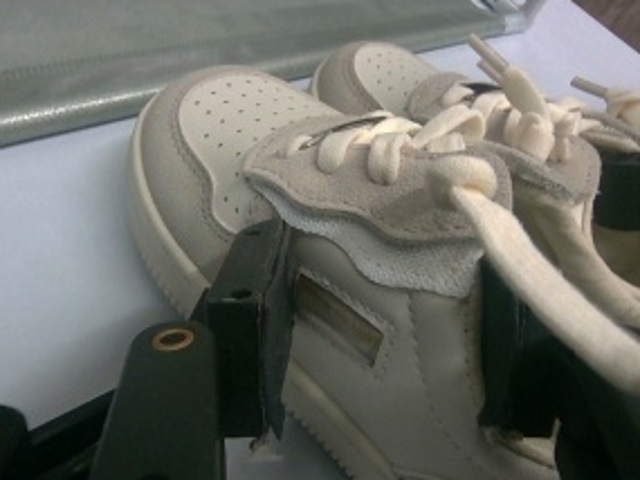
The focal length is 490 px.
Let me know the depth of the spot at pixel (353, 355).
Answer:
93 millimeters
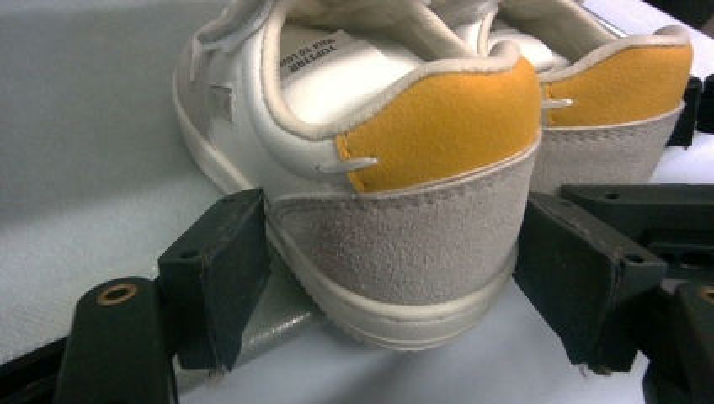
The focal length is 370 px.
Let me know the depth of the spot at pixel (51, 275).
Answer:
110 millimeters
